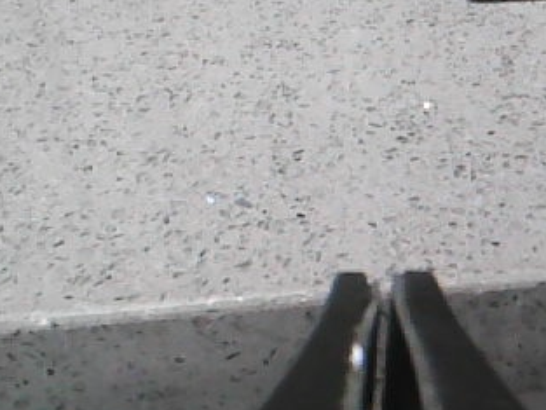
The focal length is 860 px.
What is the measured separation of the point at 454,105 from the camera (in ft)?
0.78

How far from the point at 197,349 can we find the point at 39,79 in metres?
0.11

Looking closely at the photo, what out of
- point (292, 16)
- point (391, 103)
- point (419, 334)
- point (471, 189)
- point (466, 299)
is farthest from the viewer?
point (292, 16)

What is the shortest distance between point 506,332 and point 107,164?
0.11m

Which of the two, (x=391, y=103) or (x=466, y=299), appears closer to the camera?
(x=466, y=299)

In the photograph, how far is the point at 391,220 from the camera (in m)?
0.21

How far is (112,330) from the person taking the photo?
0.20 metres

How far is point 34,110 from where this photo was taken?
0.853 ft

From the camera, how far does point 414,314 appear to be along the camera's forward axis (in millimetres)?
99

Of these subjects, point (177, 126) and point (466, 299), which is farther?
point (177, 126)

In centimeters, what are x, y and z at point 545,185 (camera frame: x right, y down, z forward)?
(6.7, -0.4, 20.8)

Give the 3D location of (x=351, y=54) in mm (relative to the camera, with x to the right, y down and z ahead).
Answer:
(24, -46, 263)

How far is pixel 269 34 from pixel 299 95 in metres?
0.04

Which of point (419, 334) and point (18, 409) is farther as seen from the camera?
point (18, 409)

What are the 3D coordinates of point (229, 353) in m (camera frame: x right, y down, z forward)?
(-0.009, 0.033, 0.204)

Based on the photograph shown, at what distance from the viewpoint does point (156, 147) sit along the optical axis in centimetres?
24.0

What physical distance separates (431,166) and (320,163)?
2.9cm

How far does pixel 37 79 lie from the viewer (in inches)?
10.71

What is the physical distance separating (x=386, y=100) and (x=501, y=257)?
6.8 centimetres

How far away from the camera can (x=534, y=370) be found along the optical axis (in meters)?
0.20

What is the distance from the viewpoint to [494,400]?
0.273ft

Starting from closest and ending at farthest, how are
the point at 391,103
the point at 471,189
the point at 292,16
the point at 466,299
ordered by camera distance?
the point at 466,299, the point at 471,189, the point at 391,103, the point at 292,16

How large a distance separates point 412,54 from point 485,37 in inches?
0.98
